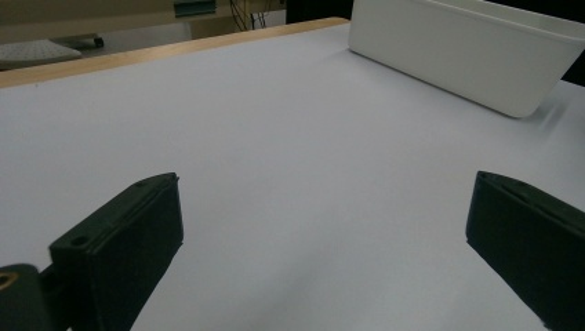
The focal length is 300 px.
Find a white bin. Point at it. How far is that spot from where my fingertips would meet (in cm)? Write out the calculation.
Where the fingertips would meet: at (318, 185), depth ≈ 11.4 cm
White bin: at (493, 51), depth ≈ 32.8 cm
Ahead = object depth − fingertip depth = 32.8 − 11.4 = 21.4 cm
Right of the fingertips ≈ 21.1 cm
Down from the fingertips ≈ -13.3 cm
Total distance = √(ahead² + right² + down²) = √(21.4² + 21.1² + (-13.3)²) = 32.9 cm
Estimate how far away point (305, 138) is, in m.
0.276
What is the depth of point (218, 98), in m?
0.316
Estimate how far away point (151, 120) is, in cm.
27.3
